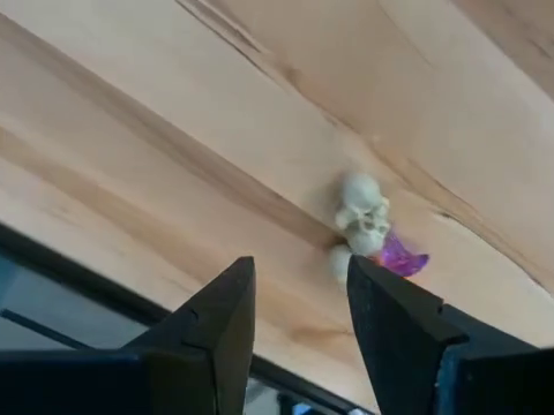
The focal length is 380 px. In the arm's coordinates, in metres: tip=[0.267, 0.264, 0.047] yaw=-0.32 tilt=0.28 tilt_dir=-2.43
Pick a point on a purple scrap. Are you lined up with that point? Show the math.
Purple scrap: at (399, 254)
Spot straight below the gripper: (315, 184)
Error right in the picture ≈ 0.039 m
Error up in the picture ≈ -0.032 m
Picture right, in the arm's axes = (cos(yaw), sin(yaw)) = (cos(-0.32), sin(-0.32)) = (0.949, -0.315)
Picture up, in the arm's axes = (-sin(yaw), cos(yaw)) = (0.315, 0.949)
Move = error right · picture right + error up · picture up = 0.039 · (0.949, -0.315) + (-0.032) · (0.315, 0.949) = (0.027, -0.043) m
New position = tip + move = (0.267, 0.264) + (0.027, -0.043) = (0.294, 0.221) m
Length of the move = √(0.027² + (-0.043)²) = 0.051 m
Lined up (within 0.02 m)? 0.051 ≥ 0.02, so no
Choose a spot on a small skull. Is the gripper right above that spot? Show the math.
Small skull: at (362, 216)
Spot straight below the gripper: (315, 184)
Error right in the picture ≈ 0.020 m
Error up in the picture ≈ -0.013 m
Picture right, in the arm's axes = (cos(yaw), sin(yaw)) = (cos(-0.32), sin(-0.32)) = (0.949, -0.315)
Picture up, in the arm's axes = (-sin(yaw), cos(yaw)) = (0.315, 0.949)
Move = error right · picture right + error up · picture up = 0.020 · (0.949, -0.315) + (-0.013) · (0.315, 0.949) = (0.015, -0.019) m
New position = tip + move = (0.267, 0.264) + (0.015, -0.019) = (0.282, 0.245) m
Length of the move = √(0.015² + (-0.019)²) = 0.024 m
Lined up (within 0.02 m)? 0.024 ≥ 0.02, so no
